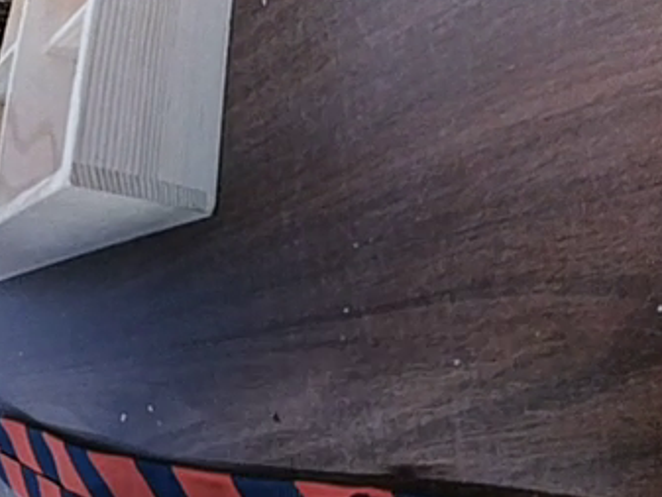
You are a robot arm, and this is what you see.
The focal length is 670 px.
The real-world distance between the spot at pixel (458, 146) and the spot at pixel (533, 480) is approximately 8 cm.
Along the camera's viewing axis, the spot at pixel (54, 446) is 28 cm out.
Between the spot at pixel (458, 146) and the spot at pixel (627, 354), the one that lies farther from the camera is the spot at pixel (458, 146).
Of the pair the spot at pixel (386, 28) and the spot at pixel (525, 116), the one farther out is the spot at pixel (386, 28).
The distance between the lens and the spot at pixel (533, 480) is 13 cm.
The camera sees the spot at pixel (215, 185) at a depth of 22 cm.
